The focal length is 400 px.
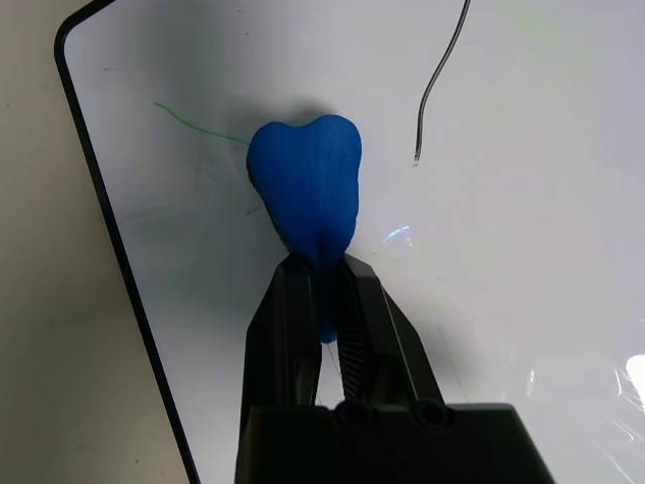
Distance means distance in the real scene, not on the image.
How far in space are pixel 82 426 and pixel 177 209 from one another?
0.115m

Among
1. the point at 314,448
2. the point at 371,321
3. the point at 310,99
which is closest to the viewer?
the point at 314,448

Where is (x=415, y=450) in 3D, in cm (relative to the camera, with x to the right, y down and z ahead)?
(1.5, 3.3, 6.3)

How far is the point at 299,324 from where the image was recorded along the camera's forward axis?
3.68 inches

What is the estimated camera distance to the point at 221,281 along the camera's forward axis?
17.8 centimetres

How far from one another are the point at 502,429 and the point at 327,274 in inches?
2.96

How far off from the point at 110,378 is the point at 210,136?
0.123 meters

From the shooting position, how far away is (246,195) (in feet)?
0.564

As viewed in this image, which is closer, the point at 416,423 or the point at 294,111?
the point at 416,423

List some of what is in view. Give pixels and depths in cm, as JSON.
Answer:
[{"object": "faint green stroke", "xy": [198, 128], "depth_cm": 16.9}, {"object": "eraser", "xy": [307, 192], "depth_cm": 13.3}]

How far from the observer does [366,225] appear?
0.160 m

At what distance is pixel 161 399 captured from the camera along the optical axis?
7.35 inches

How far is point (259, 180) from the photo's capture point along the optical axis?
0.450 feet

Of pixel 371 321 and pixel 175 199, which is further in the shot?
pixel 175 199

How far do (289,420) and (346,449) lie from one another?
0.41 inches

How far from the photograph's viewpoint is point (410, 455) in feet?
0.205

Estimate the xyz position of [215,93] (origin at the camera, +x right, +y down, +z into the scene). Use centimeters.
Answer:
(-4.4, -6.2, 16.5)

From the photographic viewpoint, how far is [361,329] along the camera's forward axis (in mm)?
98
